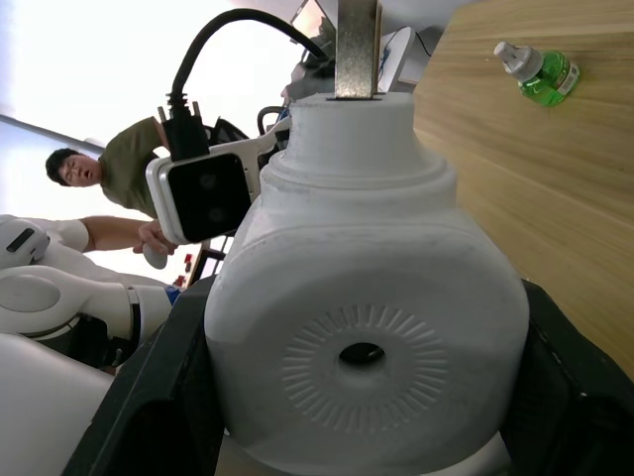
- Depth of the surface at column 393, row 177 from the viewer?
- About 2.5 in.
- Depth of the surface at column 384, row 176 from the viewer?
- About 2.6 in.
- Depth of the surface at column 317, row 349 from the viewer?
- About 2.7 in.
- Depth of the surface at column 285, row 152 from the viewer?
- About 2.9 in.
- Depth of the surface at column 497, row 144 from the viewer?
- About 16.6 in.
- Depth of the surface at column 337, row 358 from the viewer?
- About 2.7 in.
